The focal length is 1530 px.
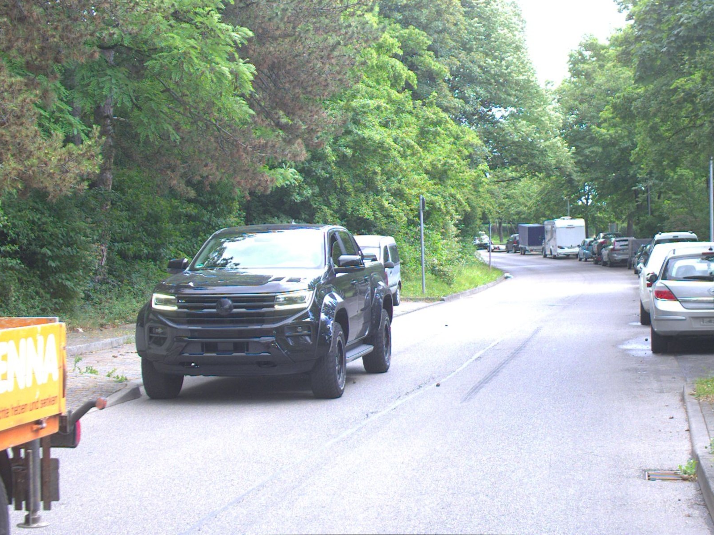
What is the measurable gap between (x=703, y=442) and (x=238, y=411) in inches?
192

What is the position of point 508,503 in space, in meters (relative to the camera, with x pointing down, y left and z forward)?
(1.40, -0.90, 9.11)

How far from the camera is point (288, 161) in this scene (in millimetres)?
38686

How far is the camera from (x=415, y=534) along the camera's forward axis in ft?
27.0

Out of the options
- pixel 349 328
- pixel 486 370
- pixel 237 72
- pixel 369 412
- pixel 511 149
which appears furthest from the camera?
pixel 511 149

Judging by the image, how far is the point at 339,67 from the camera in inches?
1166

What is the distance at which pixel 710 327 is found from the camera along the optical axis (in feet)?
66.3

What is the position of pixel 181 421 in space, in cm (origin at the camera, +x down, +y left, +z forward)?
(139, 159, 1394)

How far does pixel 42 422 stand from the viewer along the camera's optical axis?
254 inches

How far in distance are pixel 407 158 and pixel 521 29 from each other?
122 feet

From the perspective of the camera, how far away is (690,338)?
67.7 ft

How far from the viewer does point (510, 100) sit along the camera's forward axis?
79751mm

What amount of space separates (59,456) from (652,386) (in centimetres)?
1022

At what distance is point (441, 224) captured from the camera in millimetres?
53488

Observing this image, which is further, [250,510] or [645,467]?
[645,467]

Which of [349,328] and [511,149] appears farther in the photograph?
[511,149]

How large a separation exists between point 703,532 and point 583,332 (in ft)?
60.5

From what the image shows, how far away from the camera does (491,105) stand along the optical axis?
74.9 metres

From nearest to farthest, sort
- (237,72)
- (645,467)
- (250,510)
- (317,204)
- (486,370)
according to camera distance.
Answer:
(250,510) → (645,467) → (486,370) → (237,72) → (317,204)

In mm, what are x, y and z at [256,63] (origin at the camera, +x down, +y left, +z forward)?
(-3434, 1701, 25839)

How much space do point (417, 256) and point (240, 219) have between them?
9174mm

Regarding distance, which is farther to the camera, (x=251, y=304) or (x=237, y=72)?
(x=237, y=72)

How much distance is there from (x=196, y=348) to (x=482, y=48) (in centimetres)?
6355
